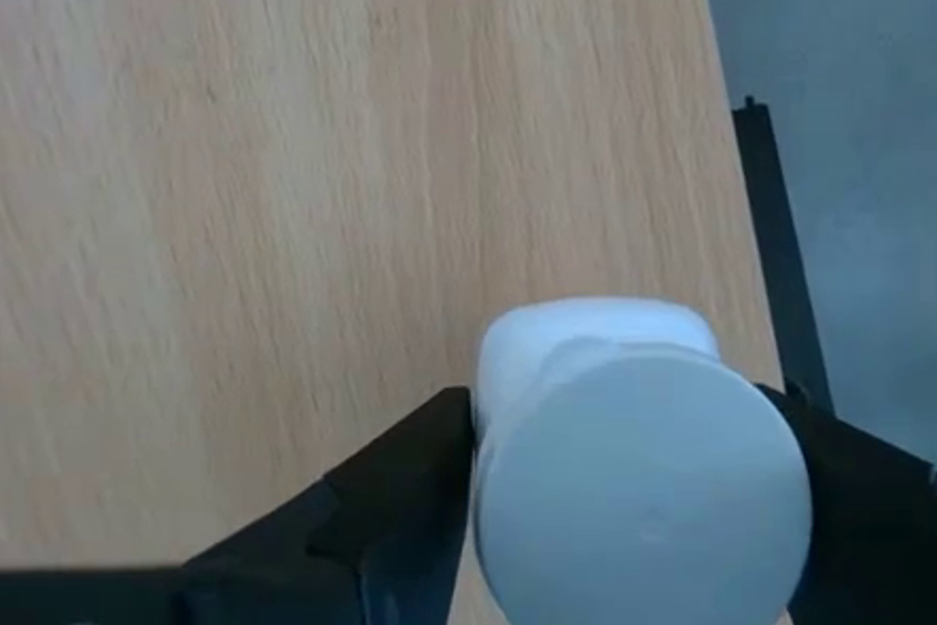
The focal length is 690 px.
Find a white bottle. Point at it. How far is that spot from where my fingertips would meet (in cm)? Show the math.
Where the fingertips would meet: at (605, 424), depth ≈ 10.9 cm
White bottle: at (645, 494), depth ≈ 7.6 cm
Ahead = object depth − fingertip depth = 7.6 − 10.9 = -3.3 cm
Right of the fingertips ≈ 0.1 cm
Down from the fingertips ≈ 0.2 cm
Straight-line distance = √(ahead² + right² + down²) = √((-3.3)² + 0.1² + 0.2²) = 3.3 cm
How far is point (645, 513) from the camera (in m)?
0.076
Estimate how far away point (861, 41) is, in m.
1.241
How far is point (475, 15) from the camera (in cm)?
15.4
